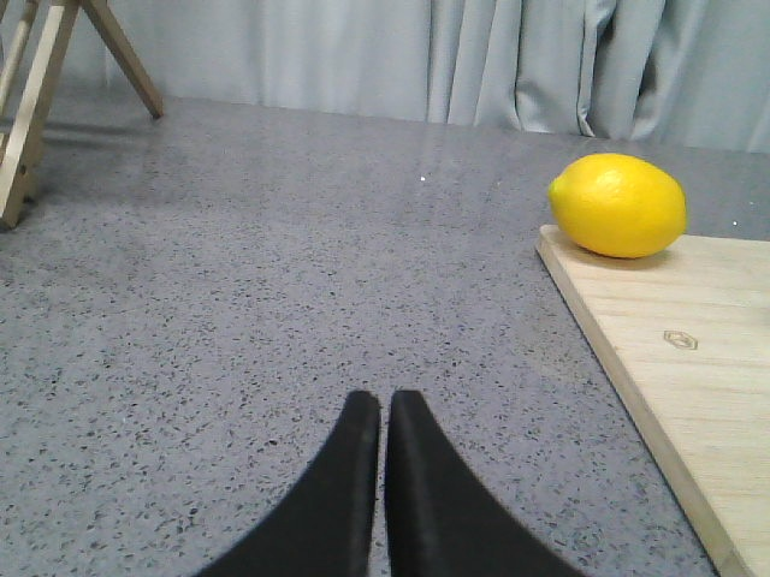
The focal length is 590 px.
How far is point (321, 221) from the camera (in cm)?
44.1
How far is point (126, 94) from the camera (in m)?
0.686
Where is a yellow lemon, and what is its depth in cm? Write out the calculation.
Location: (617, 204)
Edges: (617, 154), (617, 257)
Span in the image = 257 - 154 = 103 px
True span: about 6.4 cm
Depth = focal length * true span / span in the image = 590 * 6.4 / 103 = 36.7 cm
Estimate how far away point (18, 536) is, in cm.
19.9
